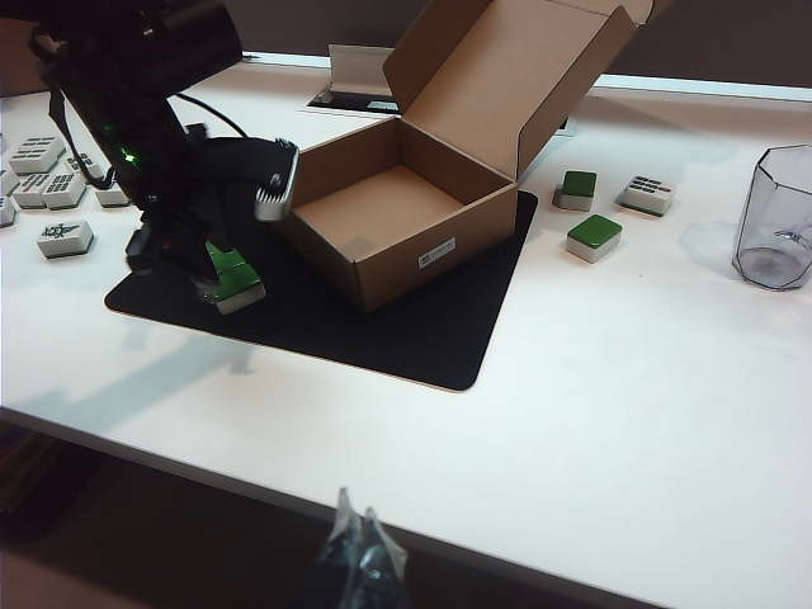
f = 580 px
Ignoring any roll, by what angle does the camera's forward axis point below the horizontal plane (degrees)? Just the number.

43

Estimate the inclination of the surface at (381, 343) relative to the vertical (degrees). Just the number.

90

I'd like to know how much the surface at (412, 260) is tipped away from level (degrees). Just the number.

87

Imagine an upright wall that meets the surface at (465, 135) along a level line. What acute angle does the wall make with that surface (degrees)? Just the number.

54

